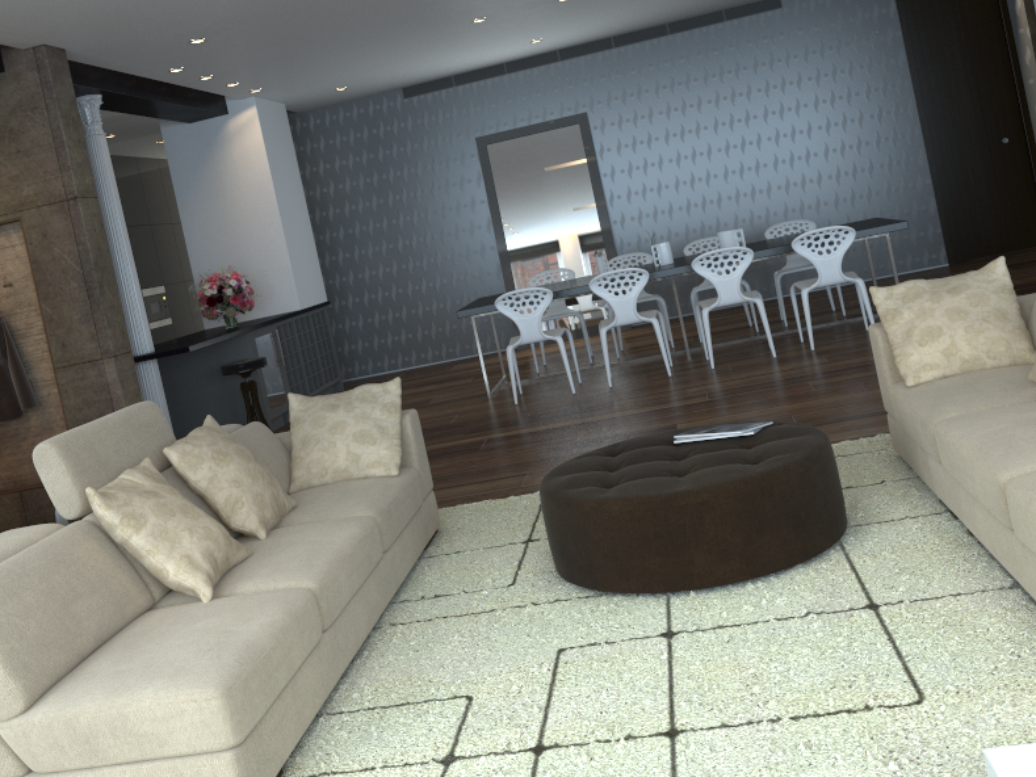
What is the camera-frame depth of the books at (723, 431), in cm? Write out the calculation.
Opposite edges: (674, 435), (773, 424)
Real size across the view ≈ 37.9 cm
Size in the image = sqrt((773 - 674)^2 + (435 - 424)^2) = 100 px
Focal length ≈ 1160 px
Distance from the camera = focal length * real size / size in the image = 1160 * 37.9 / 100 = 439.6 cm
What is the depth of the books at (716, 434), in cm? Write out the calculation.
Opposite edges: (672, 436), (771, 424)
Real size across the view ≈ 37.5 cm
Size in the image = sqrt((771 - 672)^2 + (436 - 424)^2) = 100 px
Distance from the camera = focal length * real size / size in the image = 1160 * 37.5 / 100 = 435.0 cm
